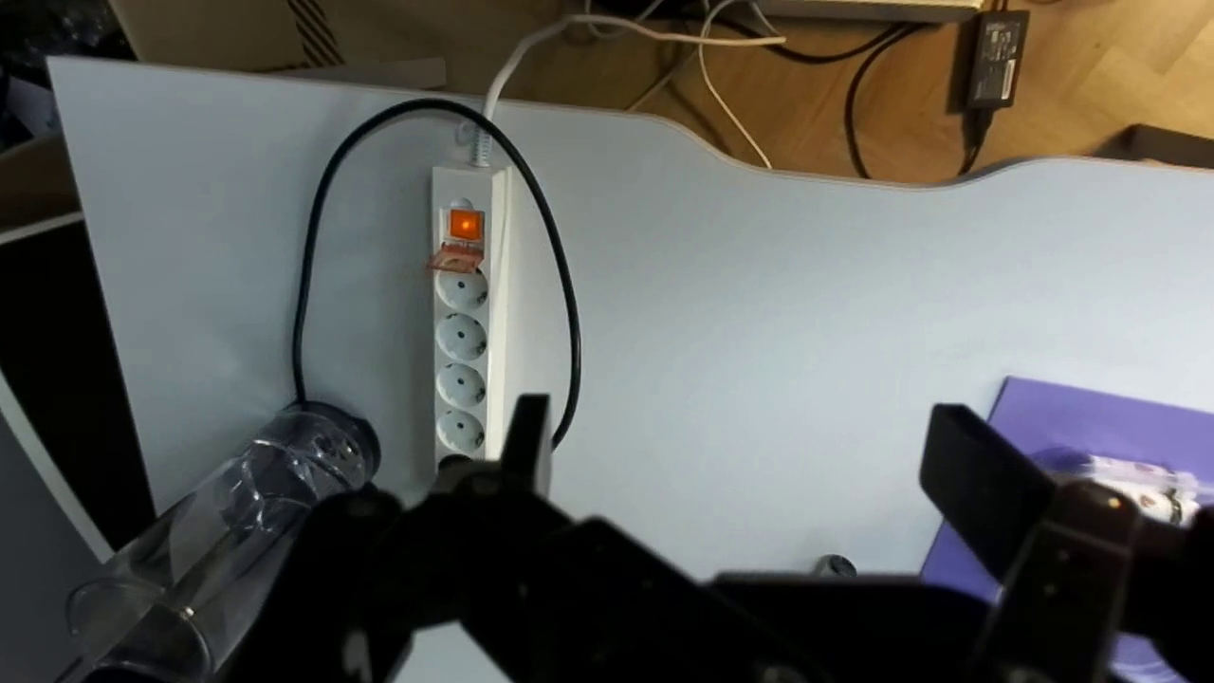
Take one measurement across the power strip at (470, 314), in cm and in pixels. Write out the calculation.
Actual size ≈ 5.2 cm
Endpoints: (433, 314), (504, 314)
Apparent size = 504 - 433 = 71 px
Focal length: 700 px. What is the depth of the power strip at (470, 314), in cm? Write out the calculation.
Depth = focal length × actual size / apparent size = 700 × 5.2 / 71 = 51.3 cm
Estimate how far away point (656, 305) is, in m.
0.536
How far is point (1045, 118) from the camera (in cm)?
110.4
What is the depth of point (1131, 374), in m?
0.505
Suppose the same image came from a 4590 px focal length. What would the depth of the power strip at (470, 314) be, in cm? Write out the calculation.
Depth = focal length × actual size / apparent size = 4590 × 5.2 / 71 = 336.2 cm
